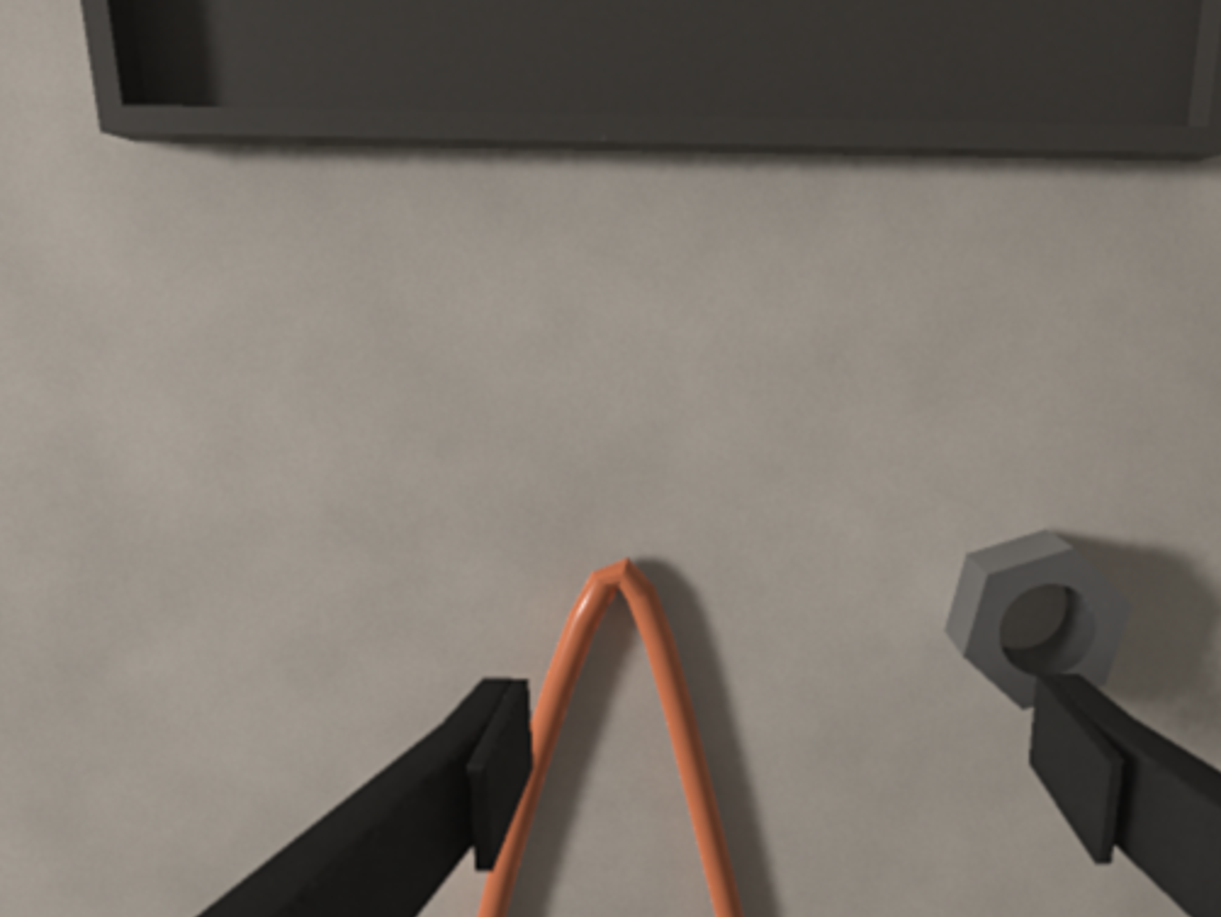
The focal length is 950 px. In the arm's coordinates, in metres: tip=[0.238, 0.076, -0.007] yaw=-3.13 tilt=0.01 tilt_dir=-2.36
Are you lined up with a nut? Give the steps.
Nut: at (1073, 636)
Going straight down, the gripper lands at: (761, 593)
Error right in the picture ≈ 0.069 m
Error up in the picture ≈ -0.008 m
Picture right, in the arm's axes = (cos(yaw), sin(yaw)) = (cos(-3.13), sin(-3.13)) = (-1.000, -0.012)
Picture up, in the arm's axes = (-sin(yaw), cos(yaw)) = (0.012, -1.000)
Move = error right × picture right + error up × picture up = 0.069 × (-1.000, -0.012) + (-0.008) × (0.012, -1.000) = (-0.069, 0.007) m
Target = tip + move = (0.238, 0.076) + (-0.069, 0.007) = (0.169, 0.083) m
Length of the move = √((-0.069)² + 0.007²) = 0.069 m
Lined up (within 0.02 m)? 0.069 ≥ 0.02, so no
